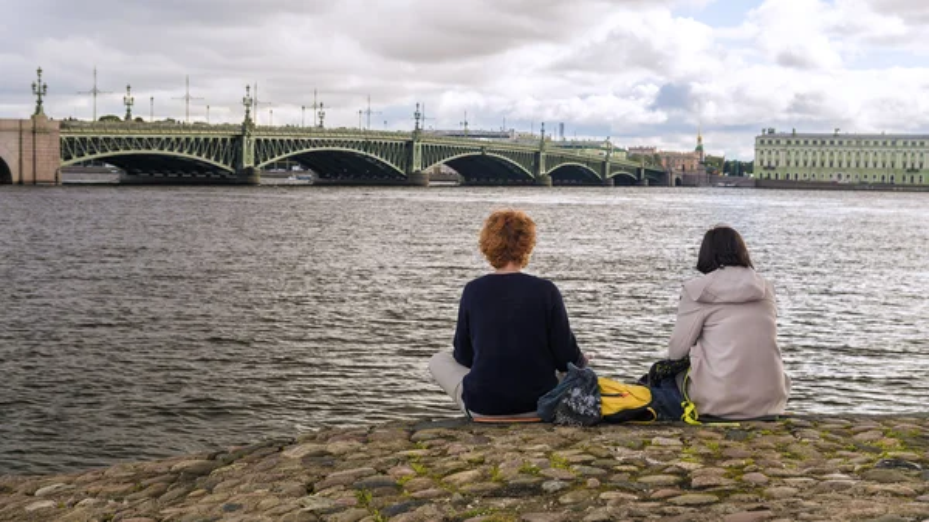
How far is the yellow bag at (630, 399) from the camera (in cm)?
659.4
